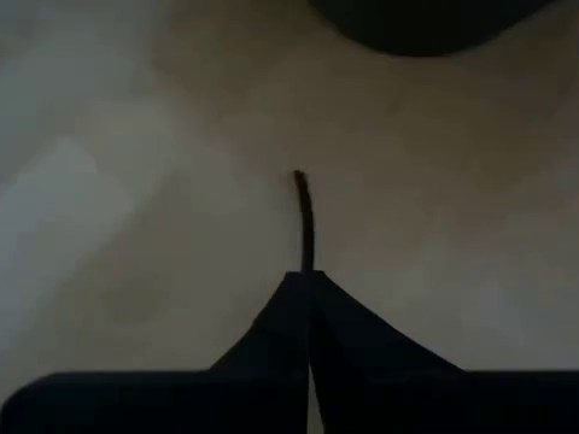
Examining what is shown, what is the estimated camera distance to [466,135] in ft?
0.495

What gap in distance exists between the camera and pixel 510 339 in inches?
5.01

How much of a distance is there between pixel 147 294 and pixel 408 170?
10.2 centimetres

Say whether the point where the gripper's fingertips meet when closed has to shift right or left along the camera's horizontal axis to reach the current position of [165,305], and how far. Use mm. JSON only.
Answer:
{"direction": "left", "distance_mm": 46}

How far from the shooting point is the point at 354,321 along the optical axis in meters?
0.075

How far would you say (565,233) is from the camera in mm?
139

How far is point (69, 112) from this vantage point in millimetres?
151

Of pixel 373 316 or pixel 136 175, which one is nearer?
pixel 373 316

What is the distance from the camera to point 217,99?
15.4cm

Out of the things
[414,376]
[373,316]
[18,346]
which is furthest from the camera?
[18,346]

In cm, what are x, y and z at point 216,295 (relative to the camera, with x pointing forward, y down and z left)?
(12.9, 2.6, 2.5)

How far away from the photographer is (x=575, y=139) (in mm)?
151

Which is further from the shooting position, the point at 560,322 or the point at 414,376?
the point at 560,322

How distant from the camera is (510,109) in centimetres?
15.5

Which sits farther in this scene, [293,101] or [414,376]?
[293,101]

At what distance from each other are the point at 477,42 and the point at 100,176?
158 millimetres

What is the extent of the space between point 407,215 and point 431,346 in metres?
0.044

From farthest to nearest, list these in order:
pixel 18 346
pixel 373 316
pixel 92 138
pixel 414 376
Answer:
pixel 92 138
pixel 18 346
pixel 373 316
pixel 414 376

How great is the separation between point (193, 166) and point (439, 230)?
91mm

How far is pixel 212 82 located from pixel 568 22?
0.497 feet

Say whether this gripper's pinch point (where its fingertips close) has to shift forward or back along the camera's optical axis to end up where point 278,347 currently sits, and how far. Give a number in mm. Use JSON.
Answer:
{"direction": "back", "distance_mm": 46}

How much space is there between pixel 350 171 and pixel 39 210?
0.377ft

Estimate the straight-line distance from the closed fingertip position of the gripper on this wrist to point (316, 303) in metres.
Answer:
0.026

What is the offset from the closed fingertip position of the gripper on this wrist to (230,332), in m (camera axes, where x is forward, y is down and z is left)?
(0.016, 0.017, 0.024)

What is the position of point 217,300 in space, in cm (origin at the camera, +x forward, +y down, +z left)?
(12.9, 2.8, 2.4)

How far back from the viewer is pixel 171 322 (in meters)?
0.126

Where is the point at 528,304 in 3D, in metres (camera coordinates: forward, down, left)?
(0.131, 0.029, -0.079)
